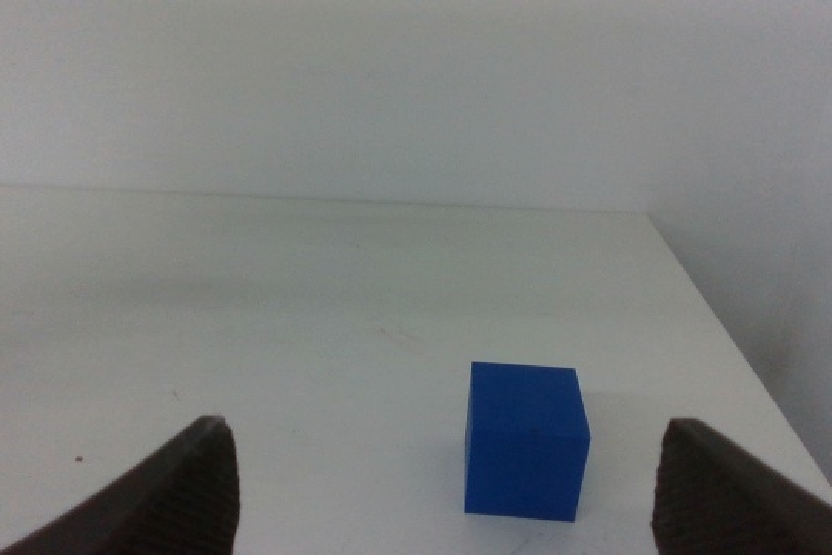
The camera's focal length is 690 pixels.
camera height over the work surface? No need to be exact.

roughly 239 mm

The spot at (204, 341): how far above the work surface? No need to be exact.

roughly 0 mm

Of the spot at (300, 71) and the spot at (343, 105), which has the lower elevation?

the spot at (343, 105)

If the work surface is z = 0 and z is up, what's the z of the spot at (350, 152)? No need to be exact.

roughly 46 mm

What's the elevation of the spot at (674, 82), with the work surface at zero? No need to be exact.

roughly 118 mm

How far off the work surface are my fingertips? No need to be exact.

roughly 156 mm

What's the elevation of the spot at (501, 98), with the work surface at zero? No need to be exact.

roughly 99 mm

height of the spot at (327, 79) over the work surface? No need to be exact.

roughly 110 mm

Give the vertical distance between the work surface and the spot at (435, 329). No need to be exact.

roughly 0 mm

